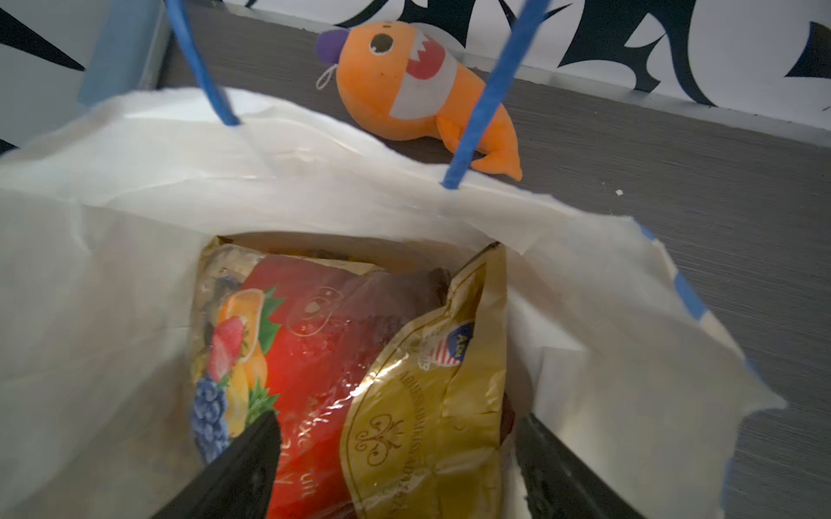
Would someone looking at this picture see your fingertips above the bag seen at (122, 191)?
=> No.
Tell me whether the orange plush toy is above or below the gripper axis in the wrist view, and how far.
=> Move 9.7 centimeters up.
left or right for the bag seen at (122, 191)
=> Going by the photo, left.
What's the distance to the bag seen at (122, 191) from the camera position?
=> 12.3 centimeters or so.
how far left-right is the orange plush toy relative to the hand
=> Approximately 0.7 centimeters right.
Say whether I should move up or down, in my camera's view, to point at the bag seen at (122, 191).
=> Up, in the camera frame.
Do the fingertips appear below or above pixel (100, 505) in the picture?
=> In the picture, the fingertips are above pixel (100, 505).
